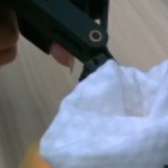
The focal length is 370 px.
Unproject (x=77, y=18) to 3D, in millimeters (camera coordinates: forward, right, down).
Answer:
(154, -2, -26)

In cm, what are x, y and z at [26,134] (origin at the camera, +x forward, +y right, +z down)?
(26.6, -3.7, 3.4)

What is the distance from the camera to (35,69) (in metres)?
0.312

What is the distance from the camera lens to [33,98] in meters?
0.289

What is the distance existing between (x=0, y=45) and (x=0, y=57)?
1.1 cm

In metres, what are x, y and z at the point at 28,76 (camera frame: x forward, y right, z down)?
(0.307, -0.040, -0.005)

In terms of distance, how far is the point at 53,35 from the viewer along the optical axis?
163 millimetres

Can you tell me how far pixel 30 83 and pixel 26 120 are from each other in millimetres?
37

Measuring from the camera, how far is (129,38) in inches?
12.72

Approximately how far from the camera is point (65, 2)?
0.156m

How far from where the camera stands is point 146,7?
352 mm

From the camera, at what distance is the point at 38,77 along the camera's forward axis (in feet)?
0.998

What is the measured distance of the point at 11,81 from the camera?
305 millimetres

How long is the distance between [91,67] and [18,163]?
11.9cm

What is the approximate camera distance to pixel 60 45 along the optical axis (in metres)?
0.165
